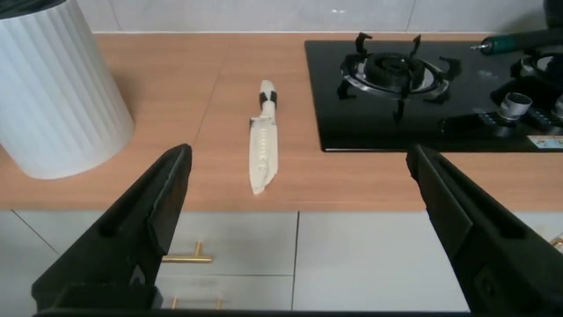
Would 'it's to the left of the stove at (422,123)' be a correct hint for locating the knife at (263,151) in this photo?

yes

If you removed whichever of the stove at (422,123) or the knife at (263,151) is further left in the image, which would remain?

the stove

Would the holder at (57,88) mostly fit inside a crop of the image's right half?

no

